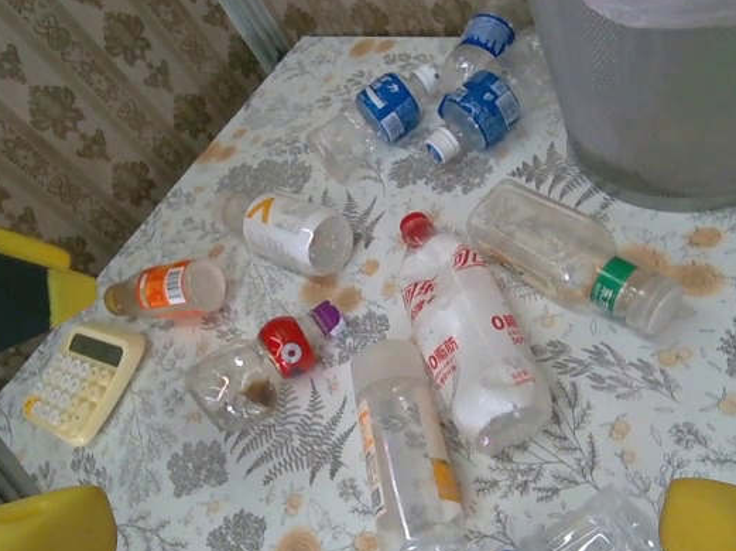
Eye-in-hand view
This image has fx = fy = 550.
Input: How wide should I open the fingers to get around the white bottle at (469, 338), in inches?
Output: Approximately 2.9 in.
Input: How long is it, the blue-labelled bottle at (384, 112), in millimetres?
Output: Best guess, 160 mm.
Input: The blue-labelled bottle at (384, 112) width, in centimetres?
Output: The blue-labelled bottle at (384, 112): about 6.5 cm.
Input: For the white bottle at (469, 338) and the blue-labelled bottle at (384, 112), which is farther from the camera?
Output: The blue-labelled bottle is further away.
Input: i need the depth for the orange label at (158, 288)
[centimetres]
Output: Maybe 56.9 cm.
